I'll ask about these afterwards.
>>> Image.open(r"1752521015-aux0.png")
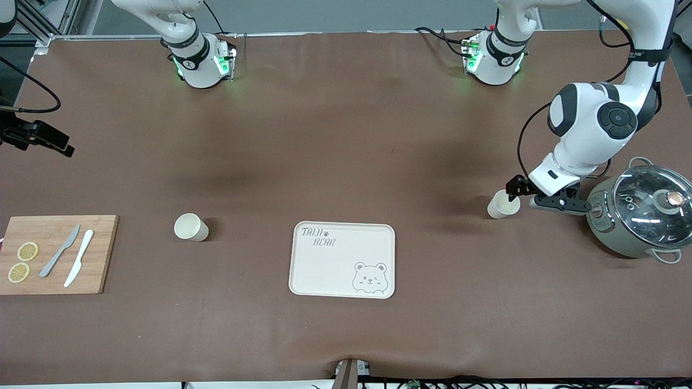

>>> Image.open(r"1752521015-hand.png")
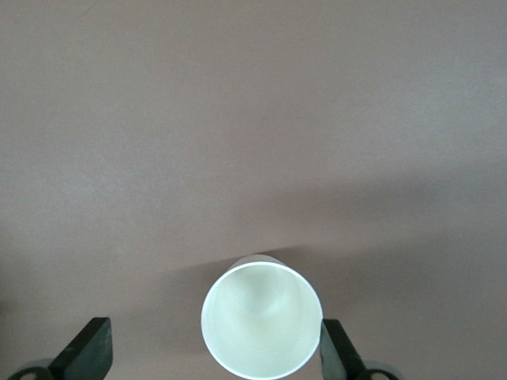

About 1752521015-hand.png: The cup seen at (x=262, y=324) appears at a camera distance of 29.4 cm.
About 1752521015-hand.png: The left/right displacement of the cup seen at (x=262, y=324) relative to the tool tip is 3.0 cm to the right.
